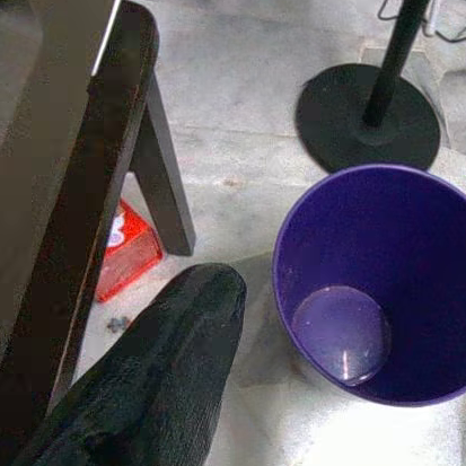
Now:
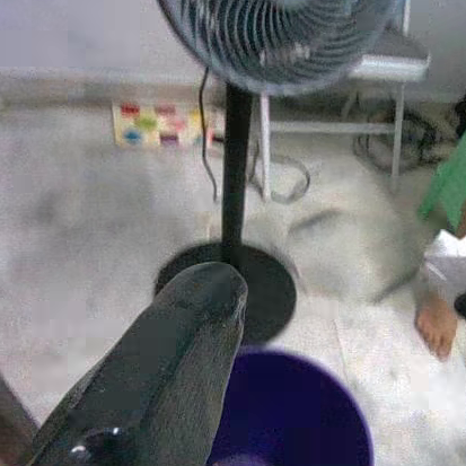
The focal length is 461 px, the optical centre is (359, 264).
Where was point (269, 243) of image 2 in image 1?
[421, 83]
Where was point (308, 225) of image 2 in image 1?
out of view
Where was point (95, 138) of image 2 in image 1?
out of view
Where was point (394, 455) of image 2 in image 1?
out of view
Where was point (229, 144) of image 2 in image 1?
out of view
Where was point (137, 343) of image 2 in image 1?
on the gripper
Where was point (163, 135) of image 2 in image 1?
out of view
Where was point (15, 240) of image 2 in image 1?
[176, 15]
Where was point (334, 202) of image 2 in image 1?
out of view
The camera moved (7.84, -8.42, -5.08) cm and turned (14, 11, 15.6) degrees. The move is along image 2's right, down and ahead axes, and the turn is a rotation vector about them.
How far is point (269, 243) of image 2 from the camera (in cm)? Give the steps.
In image 1: (421, 83)
Lens distortion: small
Without the rotation = (421, 83) rotated by (-14, -11, -15.6) degrees = (299, 205)
Parallax in y = 205 - 243 = -38 px
Pixels from centre = 205 - 264 = -59 px
Depth = (focal length * move down - pixels from centre * move ahead) / parallax = (461 * (-8.42) - (-59) * (-5.08)) / (-38) = (-3881.62 - 299.72) / (-38) = -4181.34 / (-38) = 110.0 cm
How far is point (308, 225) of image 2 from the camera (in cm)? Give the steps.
In image 1: out of view, so can't triangulate
Depth by eye ~ 117.3 cm
